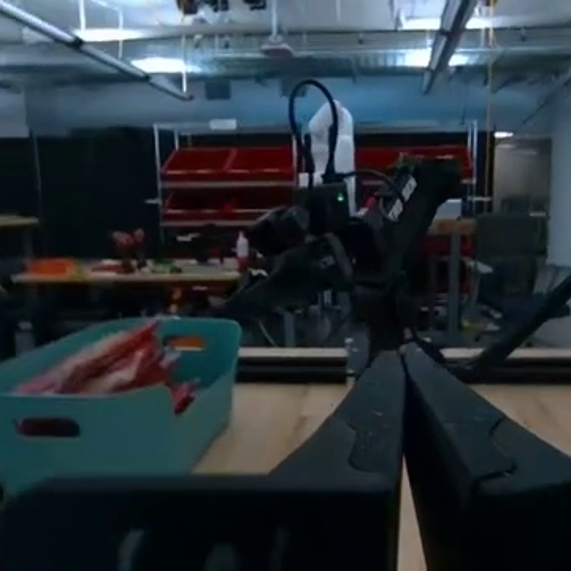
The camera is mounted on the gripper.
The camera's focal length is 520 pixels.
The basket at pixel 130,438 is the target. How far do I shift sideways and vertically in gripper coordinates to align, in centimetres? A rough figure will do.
left by 21, then down by 21
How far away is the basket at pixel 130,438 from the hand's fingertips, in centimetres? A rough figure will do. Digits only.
40
